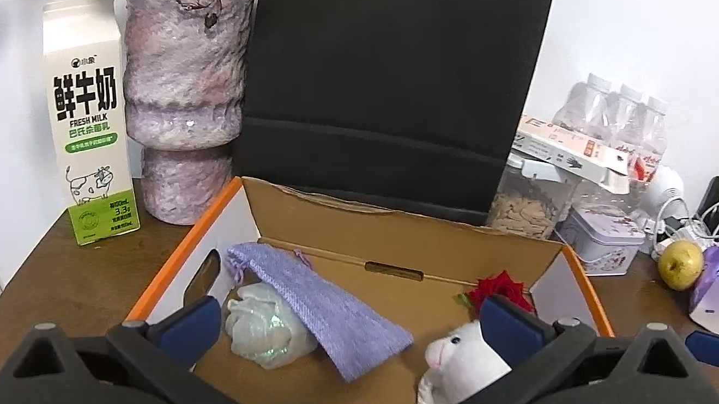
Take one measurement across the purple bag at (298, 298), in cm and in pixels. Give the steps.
Actual size ~ 14.3 cm
Edge pixels: (230, 247), (384, 362)
Size in pixels = sqrt((384 - 230)**2 + (362 - 247)**2) = 192 px
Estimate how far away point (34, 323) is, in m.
0.248
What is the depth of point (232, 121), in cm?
36.3
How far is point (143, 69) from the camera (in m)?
0.307
